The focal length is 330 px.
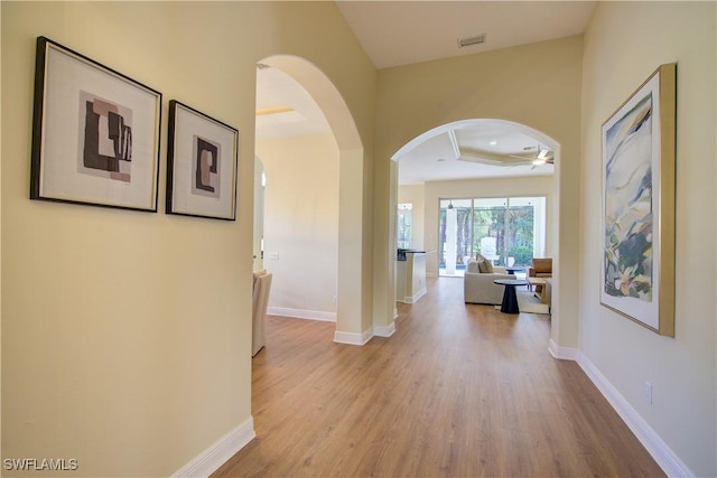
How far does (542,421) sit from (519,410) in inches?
7.1

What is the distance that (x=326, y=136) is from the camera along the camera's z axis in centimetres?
520

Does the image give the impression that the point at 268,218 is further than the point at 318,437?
Yes

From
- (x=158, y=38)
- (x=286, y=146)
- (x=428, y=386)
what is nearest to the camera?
(x=158, y=38)

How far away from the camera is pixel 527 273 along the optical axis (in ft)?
28.3

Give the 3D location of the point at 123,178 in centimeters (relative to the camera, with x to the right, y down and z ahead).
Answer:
(-96, -25, 135)

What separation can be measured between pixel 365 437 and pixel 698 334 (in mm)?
1876

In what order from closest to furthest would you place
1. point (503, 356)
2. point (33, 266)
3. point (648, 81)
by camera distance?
1. point (33, 266)
2. point (648, 81)
3. point (503, 356)

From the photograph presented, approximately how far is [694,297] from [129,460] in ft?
8.96

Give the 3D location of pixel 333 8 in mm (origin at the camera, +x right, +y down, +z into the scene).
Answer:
(-236, -2161, 3105)

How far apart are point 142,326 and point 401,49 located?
3877 mm

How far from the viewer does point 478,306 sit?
6.45m

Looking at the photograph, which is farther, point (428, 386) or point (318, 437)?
point (428, 386)

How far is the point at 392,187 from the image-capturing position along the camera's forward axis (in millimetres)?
4422

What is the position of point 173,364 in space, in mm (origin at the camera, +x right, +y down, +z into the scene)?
(-888, 601, 1589)

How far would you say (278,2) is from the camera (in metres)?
2.25

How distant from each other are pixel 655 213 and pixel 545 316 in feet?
13.8

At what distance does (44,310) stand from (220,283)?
79cm

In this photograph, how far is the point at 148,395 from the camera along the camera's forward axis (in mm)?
1481

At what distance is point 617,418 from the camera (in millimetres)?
2393

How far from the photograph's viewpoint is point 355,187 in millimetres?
3996

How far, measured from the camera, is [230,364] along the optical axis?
1946 mm

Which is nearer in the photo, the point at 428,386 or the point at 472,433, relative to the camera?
the point at 472,433
